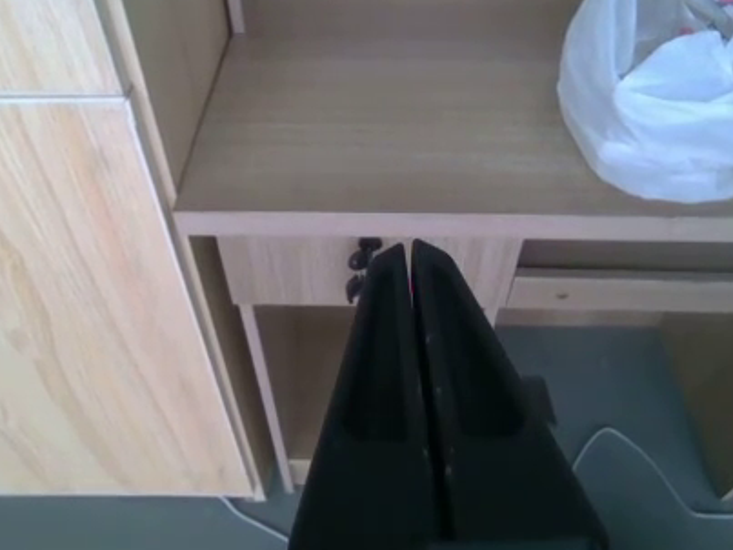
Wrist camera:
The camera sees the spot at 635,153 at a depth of 48 centimeters.
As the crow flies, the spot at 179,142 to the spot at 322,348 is 58 centimeters.
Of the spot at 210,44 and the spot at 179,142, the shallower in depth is the spot at 179,142.
